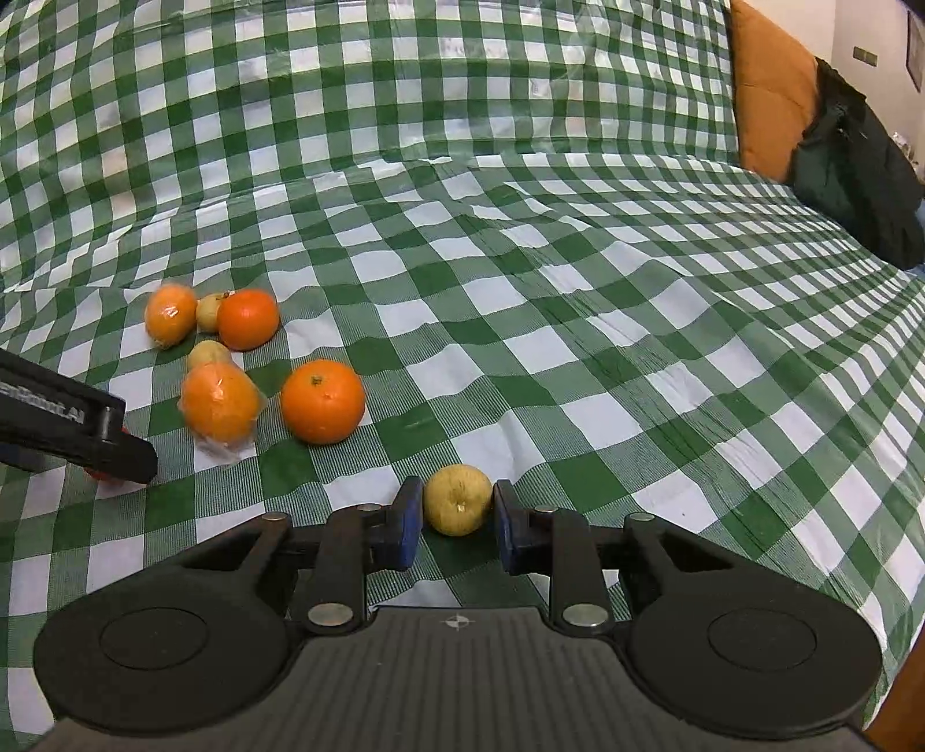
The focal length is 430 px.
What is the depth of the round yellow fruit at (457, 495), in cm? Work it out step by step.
Real size ≈ 2.4 cm
Edge pixels: (457, 464), (457, 535)
Size in pixels = 535 - 464 = 71 px
Distance from the camera = focal length × real size / size in pixels = 430 × 2.4 / 71 = 14.5 cm
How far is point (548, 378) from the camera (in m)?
0.220
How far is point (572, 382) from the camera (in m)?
0.219
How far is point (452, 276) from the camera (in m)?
0.285
